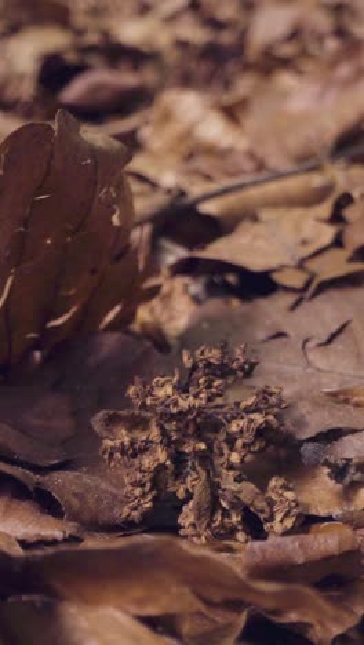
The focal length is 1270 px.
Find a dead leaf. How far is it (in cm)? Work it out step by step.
Position in the image: (270, 243)
Edge pixels: (196, 255), (334, 233)
Size in the image = sqrt((334 - 196)**2 + (255 - 233)**2) = 140 px
True size ~ 5.5 cm
Depth = focal length * true size / size in the image = 1270 * 5.5 / 140 = 49.9 cm
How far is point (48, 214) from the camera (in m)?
0.422
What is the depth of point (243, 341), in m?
0.455
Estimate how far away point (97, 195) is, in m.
0.430
